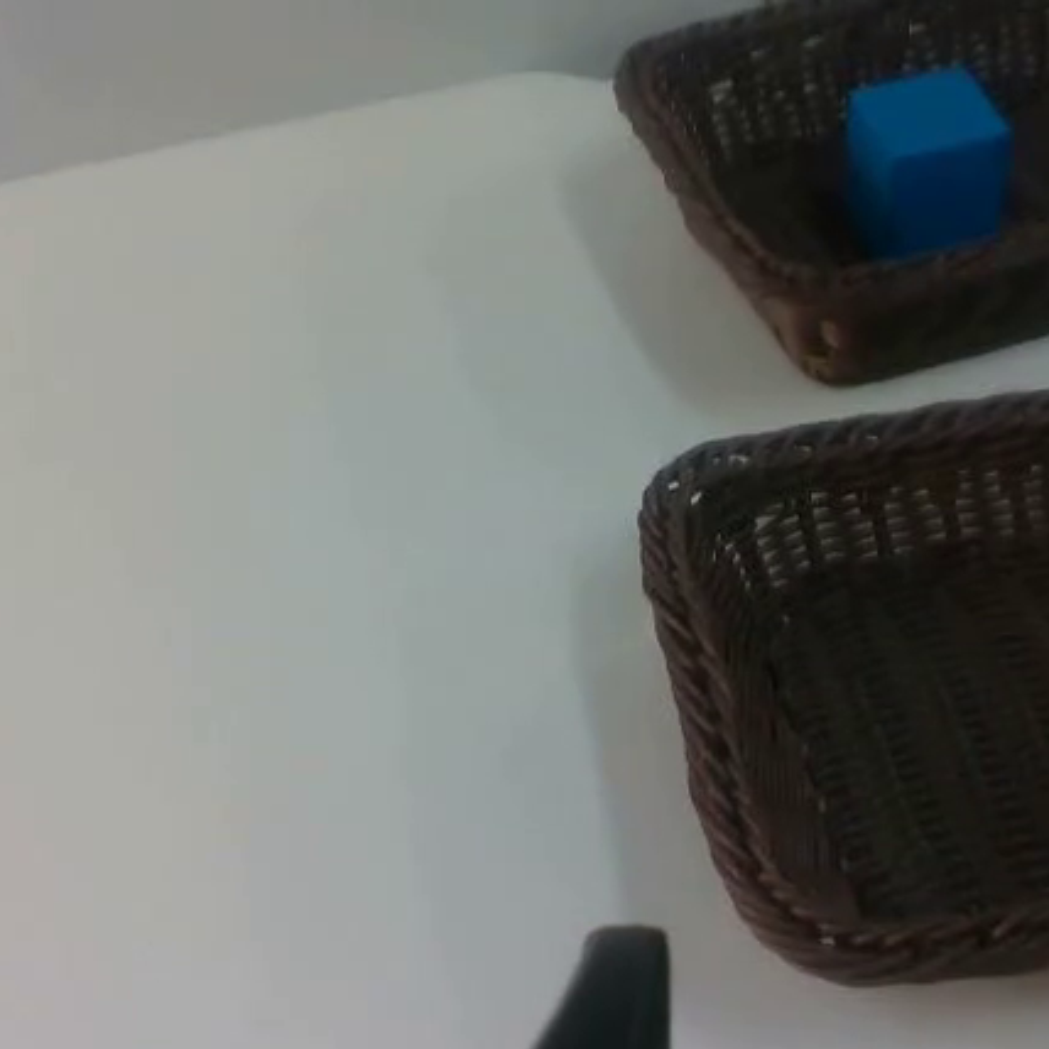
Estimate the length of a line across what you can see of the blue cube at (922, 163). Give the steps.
True size ≈ 6.7 cm
Endpoints: (845, 179), (1011, 146)
Apparent size = sqrt((1011 - 845)^2 + (179 - 146)^2) = 169 px
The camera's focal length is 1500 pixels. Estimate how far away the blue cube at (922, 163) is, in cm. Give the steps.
Depth = focal length * true size / apparent size = 1500 * 6.7 / 169 = 59.5 cm
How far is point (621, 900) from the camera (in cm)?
44.5
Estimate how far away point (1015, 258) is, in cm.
53.0
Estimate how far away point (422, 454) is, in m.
0.575
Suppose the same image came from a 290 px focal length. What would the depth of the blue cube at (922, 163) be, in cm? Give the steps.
Depth = focal length * true size / apparent size = 290 * 6.7 / 169 = 11.5 cm
